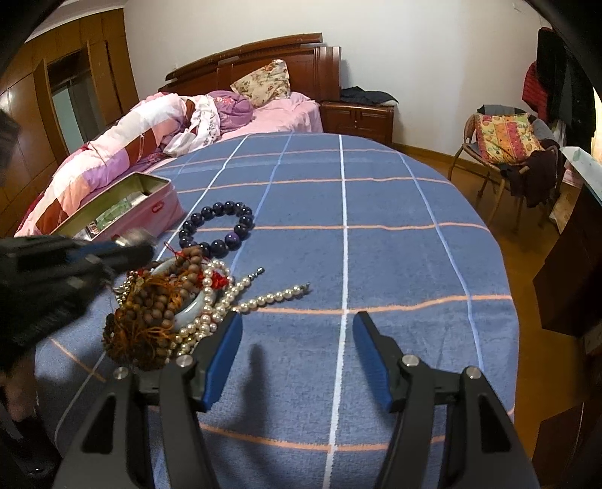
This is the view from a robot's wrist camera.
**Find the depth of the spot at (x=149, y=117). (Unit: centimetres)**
Roughly 73.9 centimeters.

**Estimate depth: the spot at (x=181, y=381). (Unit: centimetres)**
Around 6.3 centimeters.

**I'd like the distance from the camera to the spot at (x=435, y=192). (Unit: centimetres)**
About 22.6 centimeters from the camera.

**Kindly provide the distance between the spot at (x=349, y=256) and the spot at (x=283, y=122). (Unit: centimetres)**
I get 116.7 centimeters.

